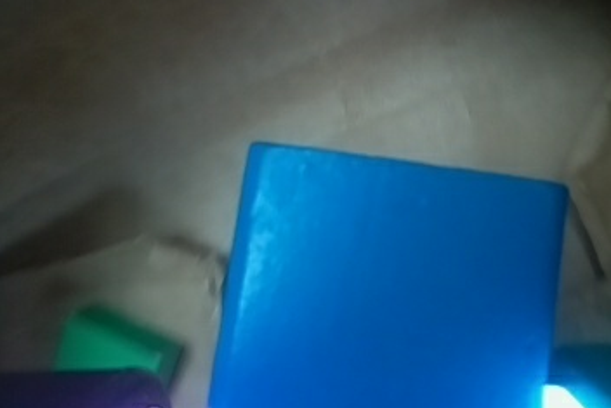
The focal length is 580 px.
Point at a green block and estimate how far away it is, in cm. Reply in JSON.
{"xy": [101, 341], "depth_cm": 15.5}
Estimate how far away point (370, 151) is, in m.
0.15
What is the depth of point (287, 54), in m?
0.15
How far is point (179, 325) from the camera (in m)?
0.16
